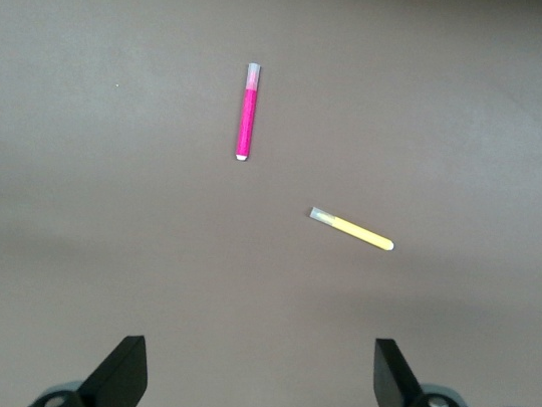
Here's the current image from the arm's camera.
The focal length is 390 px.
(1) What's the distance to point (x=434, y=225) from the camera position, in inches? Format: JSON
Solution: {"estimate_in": 22.4}
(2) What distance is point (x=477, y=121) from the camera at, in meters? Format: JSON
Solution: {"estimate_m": 0.545}
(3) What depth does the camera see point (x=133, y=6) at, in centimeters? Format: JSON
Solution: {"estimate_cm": 53.8}
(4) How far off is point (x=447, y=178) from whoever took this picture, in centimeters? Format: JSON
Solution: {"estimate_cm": 55.8}
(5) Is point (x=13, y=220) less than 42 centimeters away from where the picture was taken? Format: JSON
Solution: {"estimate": false}
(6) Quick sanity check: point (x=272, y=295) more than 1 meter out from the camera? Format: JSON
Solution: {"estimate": false}
